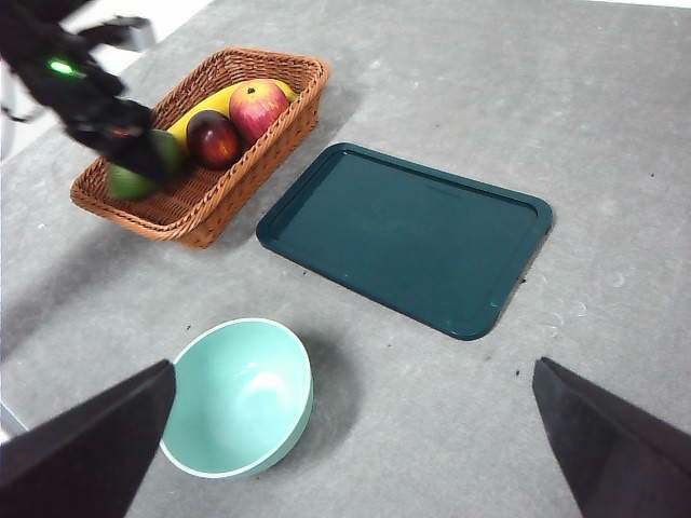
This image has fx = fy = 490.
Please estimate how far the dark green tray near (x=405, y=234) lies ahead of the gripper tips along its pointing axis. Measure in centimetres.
roughly 35 cm

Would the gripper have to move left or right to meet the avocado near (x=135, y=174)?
left

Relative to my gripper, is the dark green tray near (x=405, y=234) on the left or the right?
right

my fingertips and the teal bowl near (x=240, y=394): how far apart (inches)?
roughly 12 in

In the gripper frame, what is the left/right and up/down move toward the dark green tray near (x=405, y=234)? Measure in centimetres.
5 cm right; 8 cm down

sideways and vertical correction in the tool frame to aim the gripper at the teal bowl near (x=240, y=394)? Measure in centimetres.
10 cm left; 18 cm down

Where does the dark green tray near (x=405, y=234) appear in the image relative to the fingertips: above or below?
above

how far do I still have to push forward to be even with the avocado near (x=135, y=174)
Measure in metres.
roughly 0.39 m

